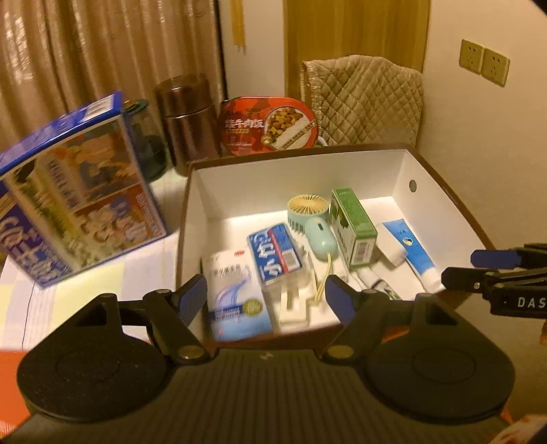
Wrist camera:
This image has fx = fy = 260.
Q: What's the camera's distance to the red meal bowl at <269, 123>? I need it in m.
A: around 0.496 m
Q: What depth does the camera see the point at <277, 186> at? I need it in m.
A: around 0.381 m
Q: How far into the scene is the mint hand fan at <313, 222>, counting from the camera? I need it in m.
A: around 0.335 m
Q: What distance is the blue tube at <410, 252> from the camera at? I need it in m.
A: around 0.339 m
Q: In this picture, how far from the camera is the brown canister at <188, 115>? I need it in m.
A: around 0.424 m
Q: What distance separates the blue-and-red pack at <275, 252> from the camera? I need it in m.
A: around 0.294 m
